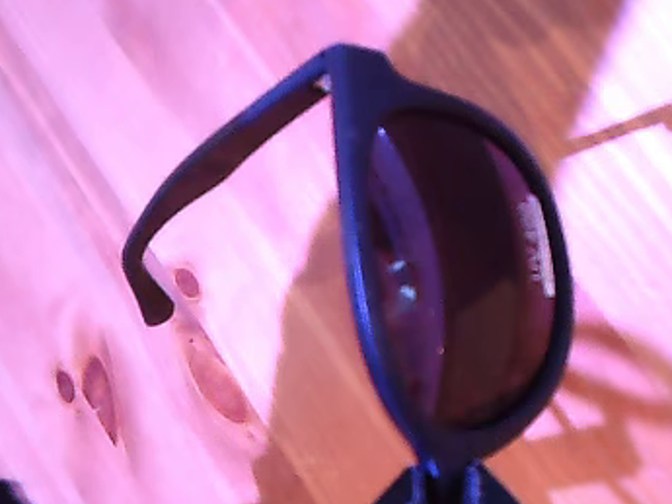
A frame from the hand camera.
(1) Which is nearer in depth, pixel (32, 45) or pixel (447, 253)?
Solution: Of pixel (32, 45) and pixel (447, 253), the shallower in depth is pixel (447, 253).
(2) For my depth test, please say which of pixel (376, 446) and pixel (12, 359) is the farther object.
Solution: Between pixel (376, 446) and pixel (12, 359), the one lying at greater depth is pixel (12, 359).
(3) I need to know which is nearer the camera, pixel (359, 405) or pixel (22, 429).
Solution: Checking pixel (359, 405) against pixel (22, 429), the one with less depth is pixel (359, 405).
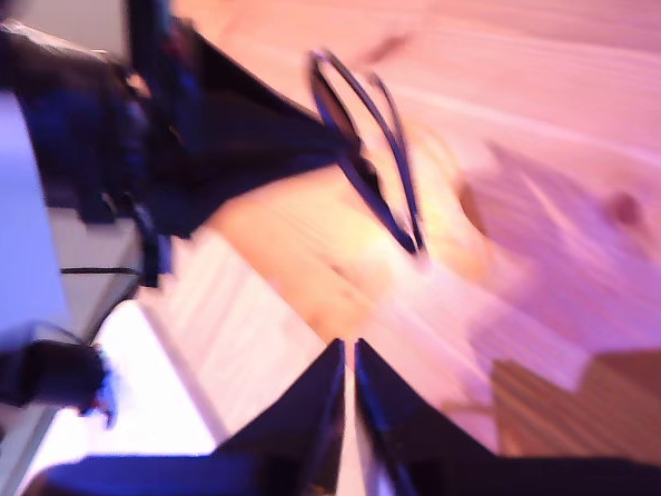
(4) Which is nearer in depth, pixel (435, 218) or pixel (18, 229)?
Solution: Of pixel (435, 218) and pixel (18, 229), the shallower in depth is pixel (18, 229).
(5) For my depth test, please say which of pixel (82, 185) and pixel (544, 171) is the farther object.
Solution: Between pixel (82, 185) and pixel (544, 171), the one lying at greater depth is pixel (544, 171).
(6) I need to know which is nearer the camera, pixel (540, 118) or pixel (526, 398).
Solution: Checking pixel (540, 118) against pixel (526, 398), the one with less depth is pixel (526, 398).
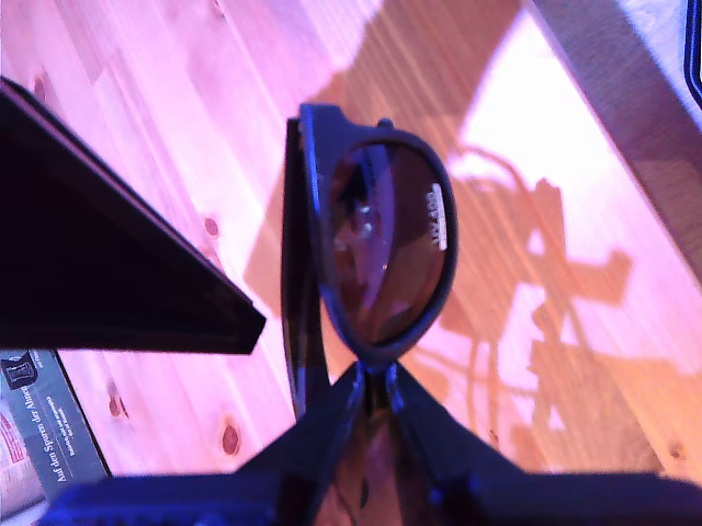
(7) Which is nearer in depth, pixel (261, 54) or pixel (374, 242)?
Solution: Of pixel (261, 54) and pixel (374, 242), the shallower in depth is pixel (374, 242).
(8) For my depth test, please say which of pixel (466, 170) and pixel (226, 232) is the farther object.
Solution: Between pixel (466, 170) and pixel (226, 232), the one lying at greater depth is pixel (226, 232).
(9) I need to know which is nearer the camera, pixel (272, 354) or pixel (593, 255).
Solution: Checking pixel (272, 354) against pixel (593, 255), the one with less depth is pixel (593, 255).
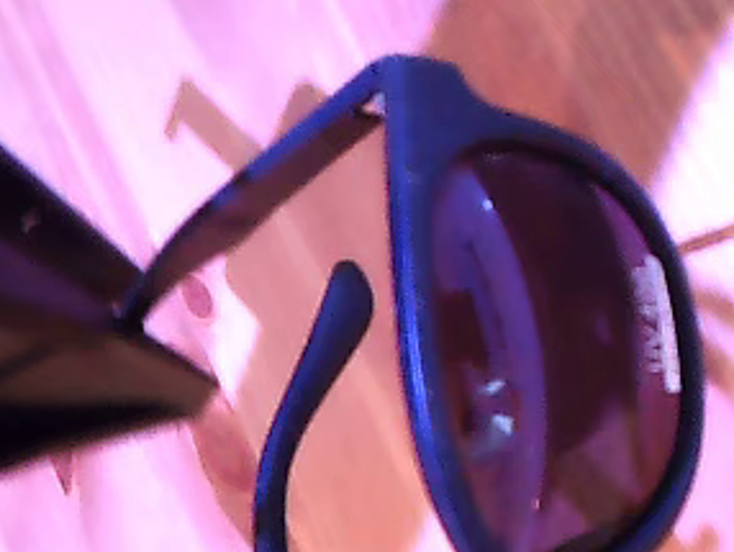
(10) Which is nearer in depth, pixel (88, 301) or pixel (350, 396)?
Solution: Of pixel (88, 301) and pixel (350, 396), the shallower in depth is pixel (88, 301).
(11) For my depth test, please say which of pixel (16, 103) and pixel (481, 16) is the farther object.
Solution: Between pixel (16, 103) and pixel (481, 16), the one lying at greater depth is pixel (16, 103).
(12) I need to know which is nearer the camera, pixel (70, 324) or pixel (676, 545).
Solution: Checking pixel (70, 324) against pixel (676, 545), the one with less depth is pixel (70, 324).
